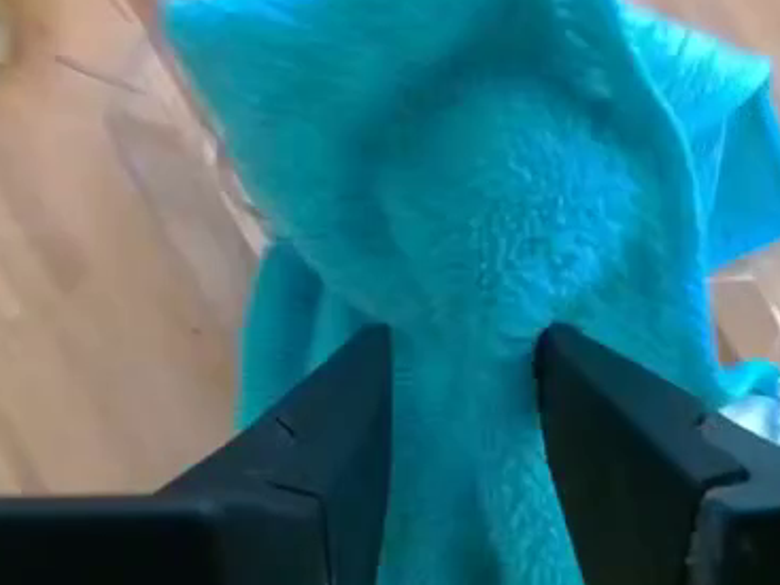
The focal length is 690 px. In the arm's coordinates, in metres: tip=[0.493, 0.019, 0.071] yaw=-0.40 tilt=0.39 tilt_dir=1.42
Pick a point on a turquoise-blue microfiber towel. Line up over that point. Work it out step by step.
Turquoise-blue microfiber towel: pixel (460, 235)
Going straight down, the gripper lands at: (472, 353)
Gap right in the picture ≈ -0.001 m
Gap up in the picture ≈ 0.019 m
Picture right, in the arm's axes = (cos(yaw), sin(yaw)) = (cos(-0.40), sin(-0.40)) = (0.921, -0.389)
Picture up, in the arm's axes = (-sin(yaw), cos(yaw)) = (0.389, 0.921)
Move = gap right · picture right + gap up · picture up = -0.001 · (0.921, -0.389) + 0.019 · (0.389, 0.921) = (0.006, 0.018) m
Target = tip + move = (0.493, 0.019) + (0.006, 0.018) = (0.499, 0.037) m
Length of the move = √(0.006² + 0.018²) = 0.019 m
Lined up to begin with (within 0.02 m)? 0.019 < 0.02, so yes
